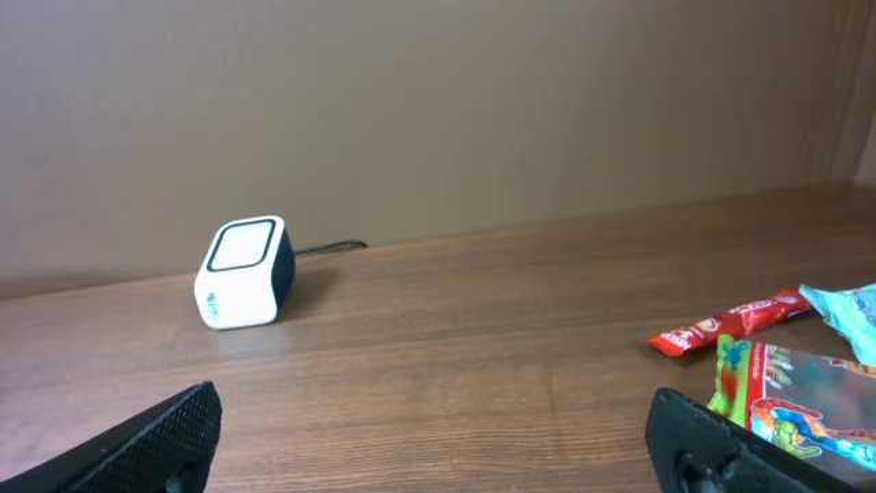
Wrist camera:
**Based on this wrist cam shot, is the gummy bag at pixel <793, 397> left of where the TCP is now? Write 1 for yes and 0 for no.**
0

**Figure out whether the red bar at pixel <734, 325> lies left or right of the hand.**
Right.

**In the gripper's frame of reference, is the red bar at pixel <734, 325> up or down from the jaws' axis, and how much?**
0.140 m down.

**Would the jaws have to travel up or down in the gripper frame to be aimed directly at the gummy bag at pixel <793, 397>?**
Down.

